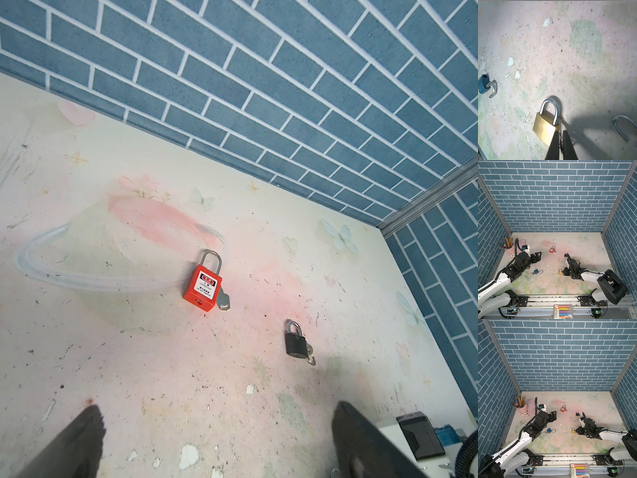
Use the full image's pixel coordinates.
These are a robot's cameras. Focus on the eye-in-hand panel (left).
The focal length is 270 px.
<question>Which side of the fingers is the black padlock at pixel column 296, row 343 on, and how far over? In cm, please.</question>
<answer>Roughly 12.1 cm to the right for the black padlock at pixel column 296, row 343.</answer>
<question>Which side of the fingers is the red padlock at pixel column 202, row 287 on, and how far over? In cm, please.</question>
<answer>Roughly 1.3 cm to the left for the red padlock at pixel column 202, row 287.</answer>
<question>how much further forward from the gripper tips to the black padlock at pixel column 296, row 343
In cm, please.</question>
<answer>23.6 cm in the pointing direction.</answer>
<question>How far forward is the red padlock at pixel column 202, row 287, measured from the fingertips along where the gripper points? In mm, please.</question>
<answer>The red padlock at pixel column 202, row 287 is 234 mm ahead.</answer>
